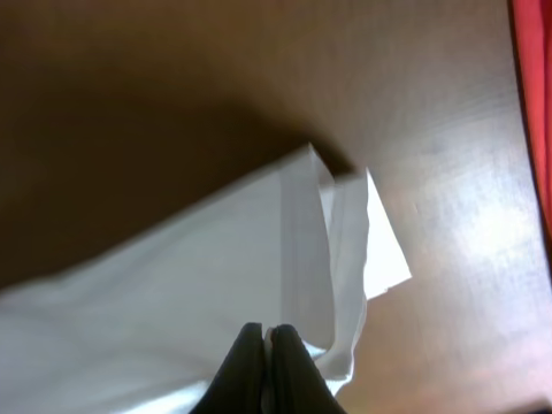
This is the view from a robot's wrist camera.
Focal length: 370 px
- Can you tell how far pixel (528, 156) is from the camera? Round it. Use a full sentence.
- From the viewpoint of this photo, pixel (528, 156) is 0.26 metres away.
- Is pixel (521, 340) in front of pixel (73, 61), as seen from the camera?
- nope
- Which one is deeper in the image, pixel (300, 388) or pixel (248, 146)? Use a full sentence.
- Of the pair pixel (248, 146) and pixel (300, 388), the one farther out is pixel (248, 146).
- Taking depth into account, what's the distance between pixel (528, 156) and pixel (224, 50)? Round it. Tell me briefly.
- Going straight from pixel (528, 156) to pixel (224, 50) covers 0.21 metres.
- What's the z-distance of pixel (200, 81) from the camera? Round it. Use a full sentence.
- From the look of it, pixel (200, 81) is 0.23 metres from the camera.
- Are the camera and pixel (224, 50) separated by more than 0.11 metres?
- yep
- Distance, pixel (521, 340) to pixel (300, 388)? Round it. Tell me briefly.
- The distance of pixel (521, 340) from pixel (300, 388) is about 0.35 metres.
